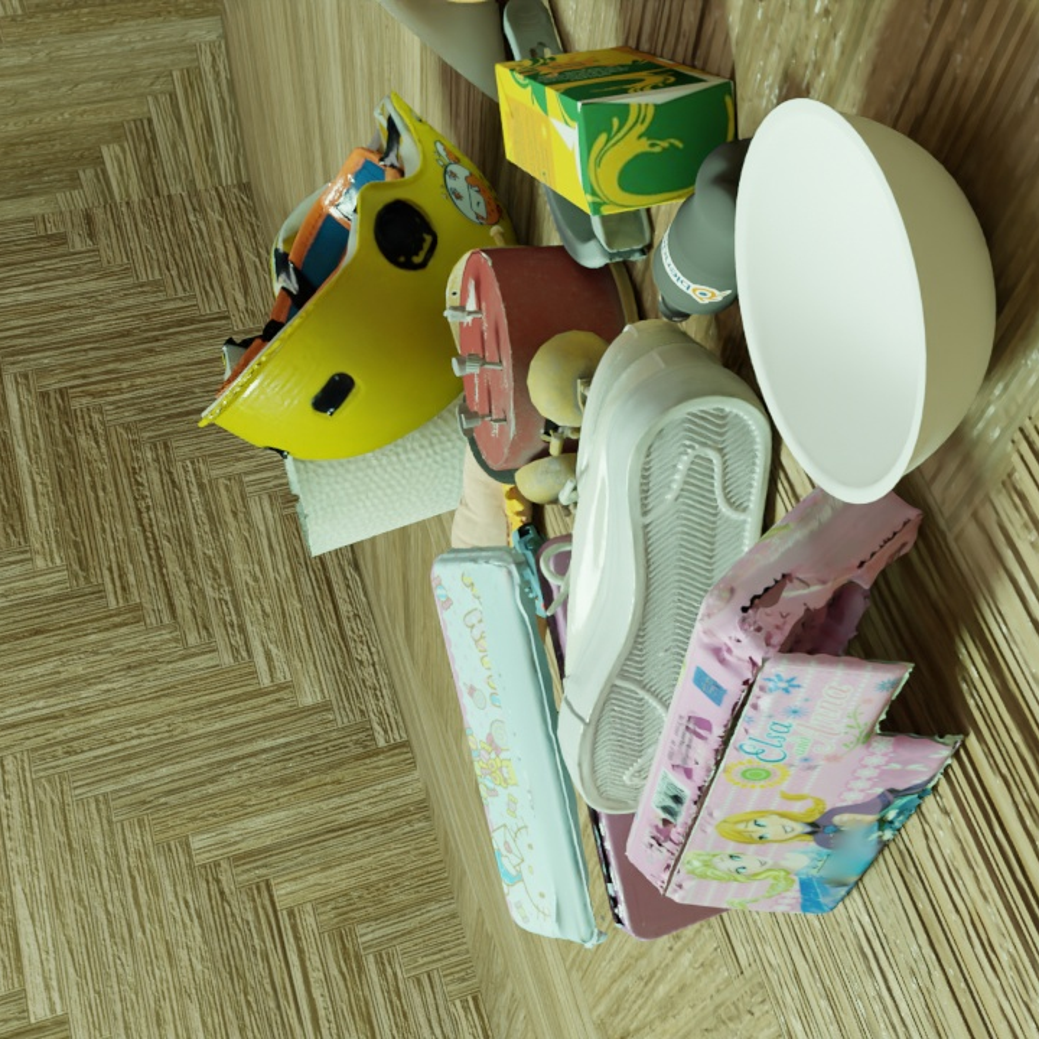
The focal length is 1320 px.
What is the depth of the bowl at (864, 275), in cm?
36.9
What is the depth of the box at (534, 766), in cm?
67.7
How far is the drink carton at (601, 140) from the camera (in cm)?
52.8
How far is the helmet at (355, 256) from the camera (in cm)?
81.8
